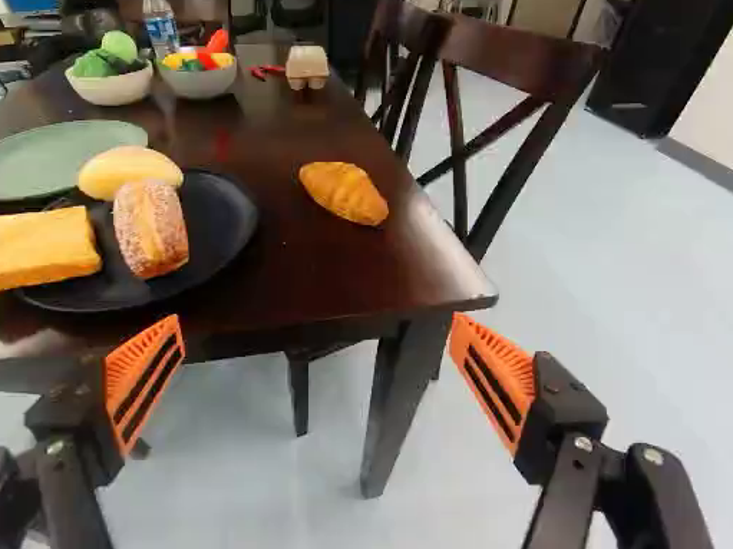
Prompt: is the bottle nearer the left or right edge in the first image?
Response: left

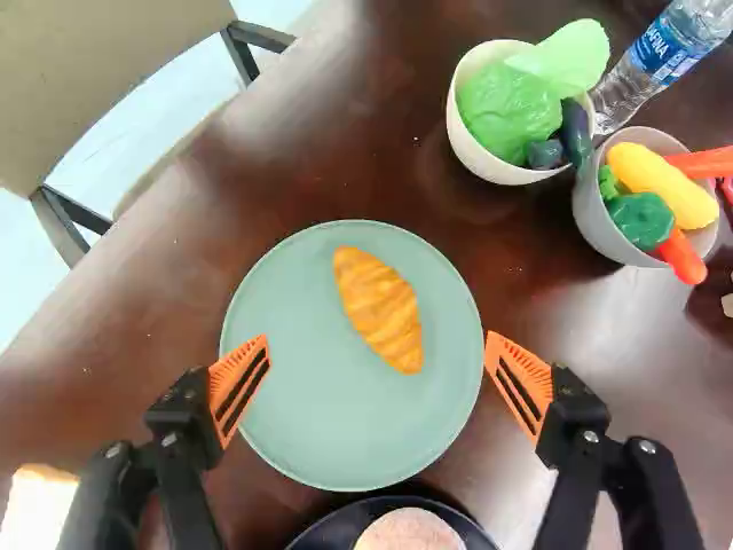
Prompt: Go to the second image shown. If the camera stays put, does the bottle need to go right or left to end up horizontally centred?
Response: left

